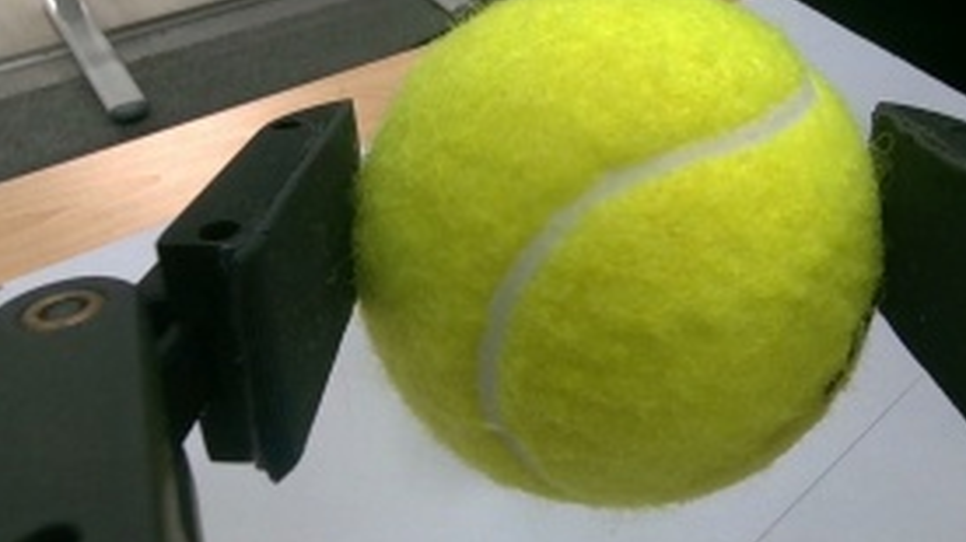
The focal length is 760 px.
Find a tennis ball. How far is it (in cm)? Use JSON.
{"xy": [621, 236], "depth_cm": 7.8}
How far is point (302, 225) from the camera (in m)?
0.084
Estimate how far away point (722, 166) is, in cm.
8.0
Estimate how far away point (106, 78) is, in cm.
142.7
